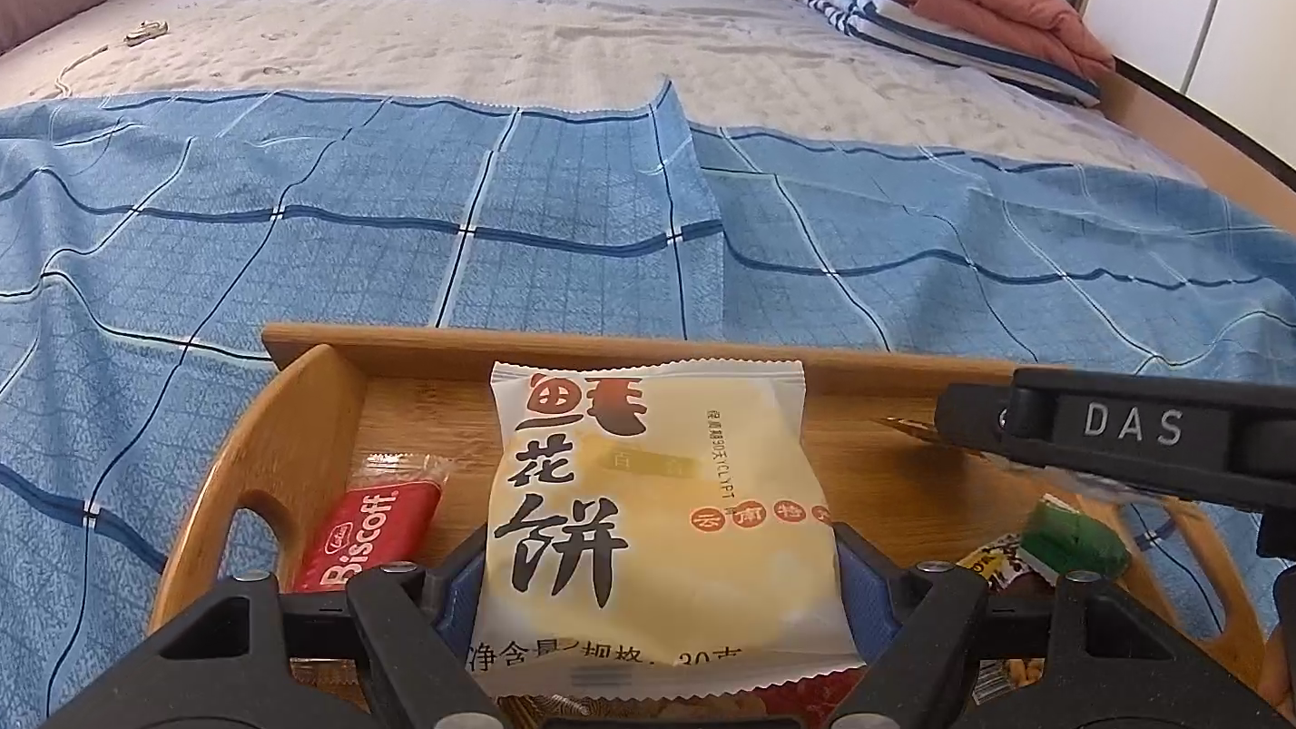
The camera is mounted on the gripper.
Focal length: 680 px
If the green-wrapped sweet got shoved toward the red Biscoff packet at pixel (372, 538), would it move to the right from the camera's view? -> no
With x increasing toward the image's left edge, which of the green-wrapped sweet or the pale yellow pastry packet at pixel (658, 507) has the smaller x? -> the green-wrapped sweet
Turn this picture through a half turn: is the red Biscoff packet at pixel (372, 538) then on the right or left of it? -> right
